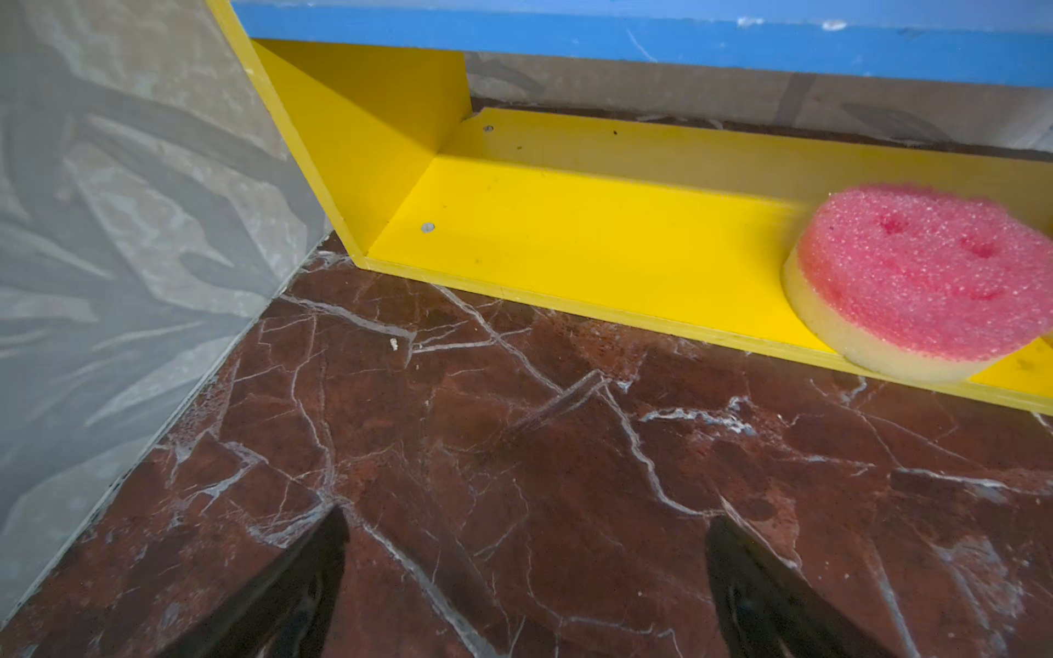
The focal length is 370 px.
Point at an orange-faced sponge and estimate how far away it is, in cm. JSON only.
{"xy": [919, 277], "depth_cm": 16.9}
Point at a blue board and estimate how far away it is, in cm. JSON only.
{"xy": [923, 39], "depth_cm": 9.6}
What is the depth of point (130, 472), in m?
0.194
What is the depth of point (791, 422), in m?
0.186
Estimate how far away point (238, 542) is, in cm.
17.2
